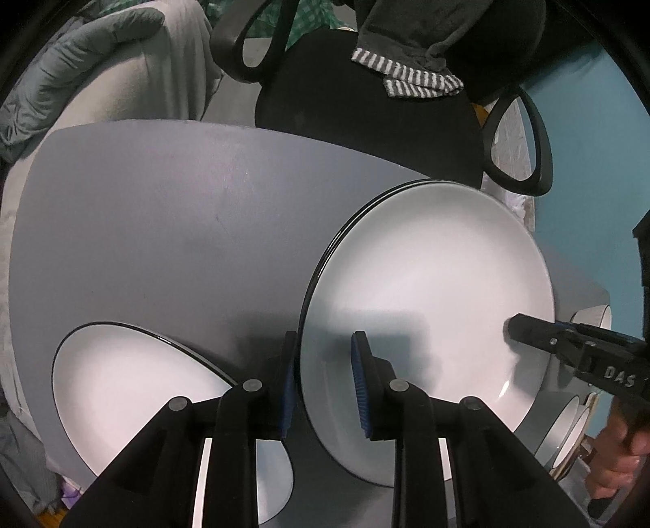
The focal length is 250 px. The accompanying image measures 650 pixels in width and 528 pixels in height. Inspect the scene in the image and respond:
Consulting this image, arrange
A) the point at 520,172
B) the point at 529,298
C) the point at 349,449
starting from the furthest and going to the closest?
the point at 520,172 > the point at 529,298 > the point at 349,449

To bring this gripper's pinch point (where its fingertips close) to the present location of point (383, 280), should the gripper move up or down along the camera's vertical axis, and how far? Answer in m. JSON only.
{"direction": "up", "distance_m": 0.031}

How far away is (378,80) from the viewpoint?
1.215ft

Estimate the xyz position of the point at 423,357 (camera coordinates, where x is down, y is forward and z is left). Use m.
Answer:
(0.048, 0.128, -0.057)

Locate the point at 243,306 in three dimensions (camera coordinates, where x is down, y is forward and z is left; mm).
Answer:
(18, 128, 43)

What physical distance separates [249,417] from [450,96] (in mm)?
635

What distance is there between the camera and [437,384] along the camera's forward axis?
128 mm

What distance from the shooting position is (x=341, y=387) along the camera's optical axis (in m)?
0.112

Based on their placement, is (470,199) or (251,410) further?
(470,199)

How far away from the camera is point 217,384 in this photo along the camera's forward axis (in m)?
0.111

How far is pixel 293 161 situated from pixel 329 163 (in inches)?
0.82

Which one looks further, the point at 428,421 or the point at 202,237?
the point at 202,237

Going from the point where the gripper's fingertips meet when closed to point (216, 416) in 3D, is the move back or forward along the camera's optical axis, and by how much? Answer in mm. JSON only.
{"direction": "back", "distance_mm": 71}

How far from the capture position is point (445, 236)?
0.118 metres

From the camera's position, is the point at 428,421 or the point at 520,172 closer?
the point at 428,421

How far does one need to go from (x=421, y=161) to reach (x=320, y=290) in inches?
15.49

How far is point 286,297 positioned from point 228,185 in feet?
0.228

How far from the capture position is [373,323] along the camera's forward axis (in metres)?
0.120

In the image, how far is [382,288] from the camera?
119 millimetres

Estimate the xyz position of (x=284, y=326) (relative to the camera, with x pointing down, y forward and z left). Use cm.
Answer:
(2.9, 13.2, 2.2)

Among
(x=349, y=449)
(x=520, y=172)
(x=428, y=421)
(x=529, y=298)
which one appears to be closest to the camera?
(x=428, y=421)

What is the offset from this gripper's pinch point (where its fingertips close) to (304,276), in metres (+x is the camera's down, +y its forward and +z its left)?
(-0.033, 0.003, 0.010)

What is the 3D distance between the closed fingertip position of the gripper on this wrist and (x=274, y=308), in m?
0.031

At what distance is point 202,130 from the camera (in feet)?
0.385

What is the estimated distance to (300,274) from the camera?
13.3 cm

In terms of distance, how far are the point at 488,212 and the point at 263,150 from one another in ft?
0.426

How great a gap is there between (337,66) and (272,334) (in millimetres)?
486
